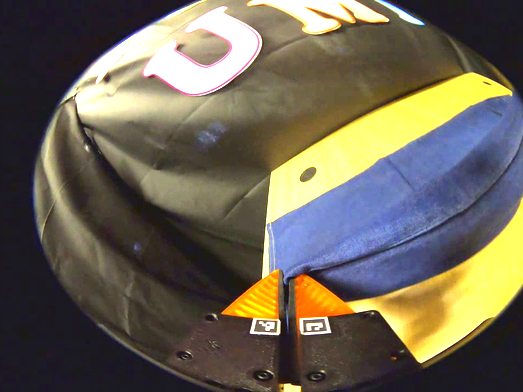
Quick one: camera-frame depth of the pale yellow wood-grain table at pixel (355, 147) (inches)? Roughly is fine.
around 15 inches
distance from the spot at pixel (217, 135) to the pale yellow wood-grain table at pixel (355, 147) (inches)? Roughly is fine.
around 16 inches
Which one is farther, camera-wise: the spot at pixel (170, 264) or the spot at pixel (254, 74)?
the spot at pixel (170, 264)
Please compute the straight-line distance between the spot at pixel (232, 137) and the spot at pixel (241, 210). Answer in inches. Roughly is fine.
around 15 inches
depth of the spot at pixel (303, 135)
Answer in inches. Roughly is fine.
around 21 inches
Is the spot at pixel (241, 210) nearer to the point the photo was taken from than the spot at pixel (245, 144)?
no
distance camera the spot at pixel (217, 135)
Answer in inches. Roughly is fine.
around 21 inches
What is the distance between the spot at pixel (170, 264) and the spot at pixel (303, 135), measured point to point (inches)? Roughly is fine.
around 27 inches
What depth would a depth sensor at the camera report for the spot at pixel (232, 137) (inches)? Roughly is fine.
around 21 inches
